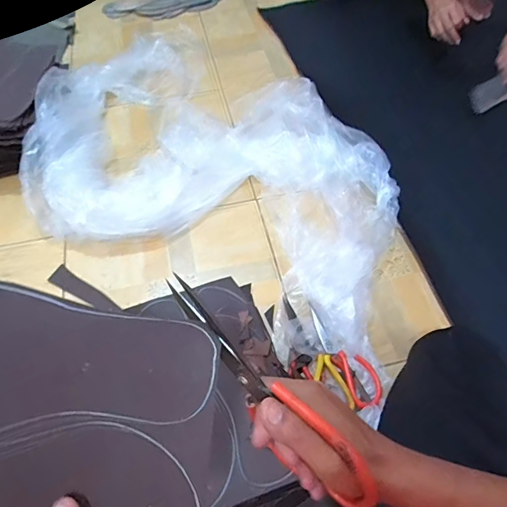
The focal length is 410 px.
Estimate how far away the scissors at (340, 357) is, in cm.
67.0
